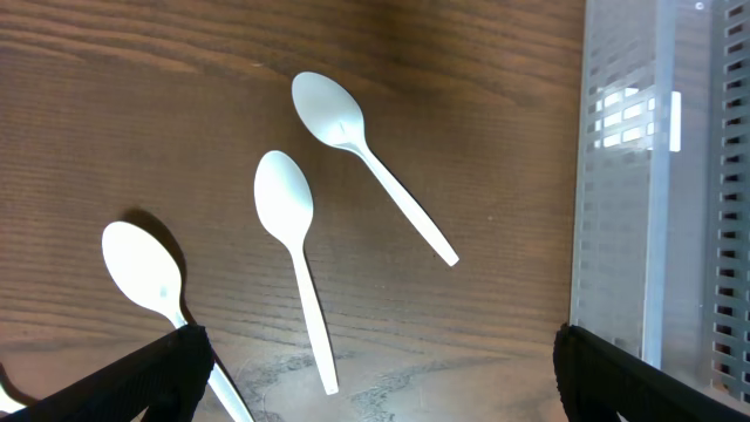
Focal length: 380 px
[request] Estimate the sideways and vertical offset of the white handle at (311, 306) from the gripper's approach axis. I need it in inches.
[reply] Left: 1.8 in; down: 3.9 in
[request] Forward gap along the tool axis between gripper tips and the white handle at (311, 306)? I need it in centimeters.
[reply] 13.3 cm
